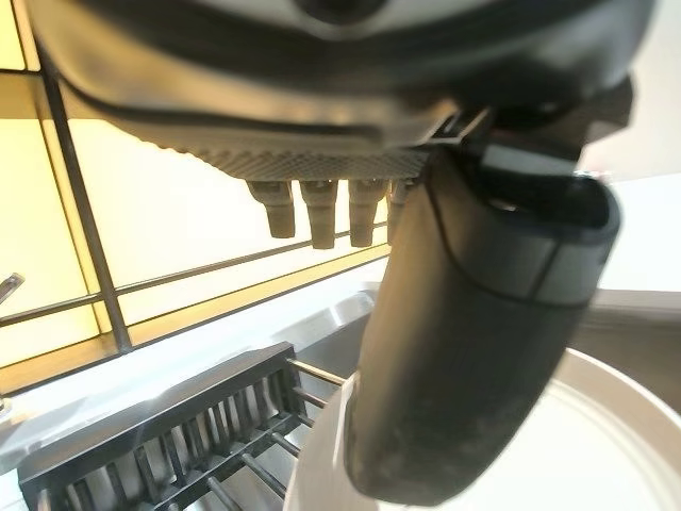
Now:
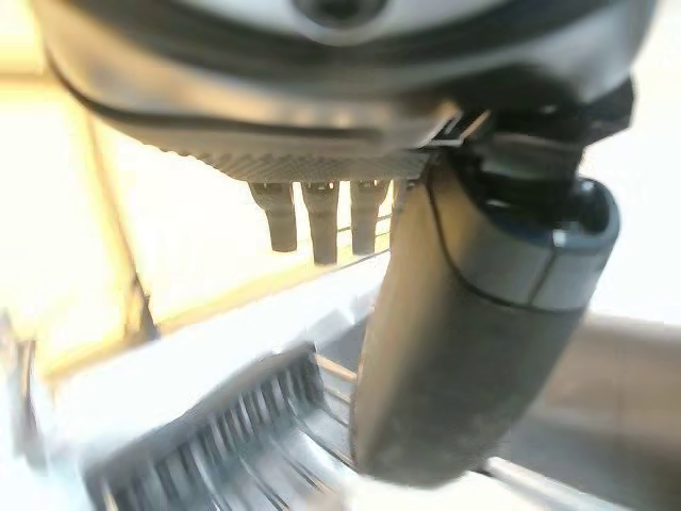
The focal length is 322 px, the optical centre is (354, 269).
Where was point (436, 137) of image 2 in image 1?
on the gripper
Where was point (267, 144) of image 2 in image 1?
on the gripper
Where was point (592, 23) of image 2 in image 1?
on the gripper
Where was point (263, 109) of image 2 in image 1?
on the gripper
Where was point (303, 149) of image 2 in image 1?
on the gripper
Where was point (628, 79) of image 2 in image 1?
on the gripper
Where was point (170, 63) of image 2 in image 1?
on the gripper
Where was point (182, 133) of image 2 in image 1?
on the gripper
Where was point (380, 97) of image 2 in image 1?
on the gripper
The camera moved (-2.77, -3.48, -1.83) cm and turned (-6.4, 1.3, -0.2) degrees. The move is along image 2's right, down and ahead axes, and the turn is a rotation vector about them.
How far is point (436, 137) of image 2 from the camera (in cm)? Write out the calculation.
In image 1: it moves with the camera, so can't triangulate
Depth ≈ 5.7 cm
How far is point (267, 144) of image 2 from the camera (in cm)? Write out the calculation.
In image 1: it moves with the camera, so can't triangulate
Depth ≈ 6.0 cm
